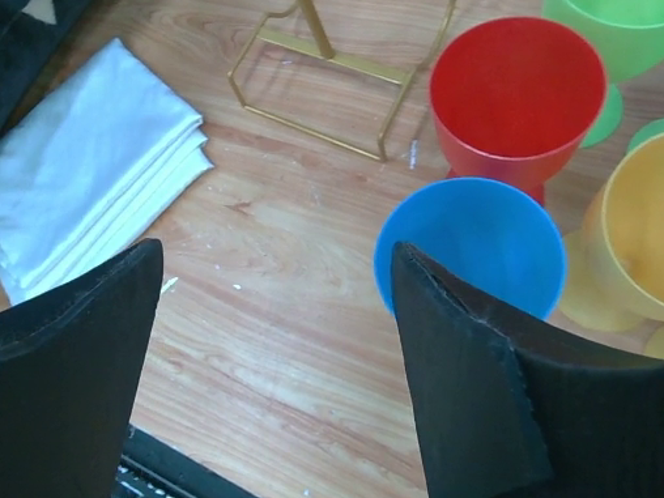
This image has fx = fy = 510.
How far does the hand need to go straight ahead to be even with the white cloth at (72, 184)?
24.2 cm
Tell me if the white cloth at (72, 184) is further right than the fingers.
Nope
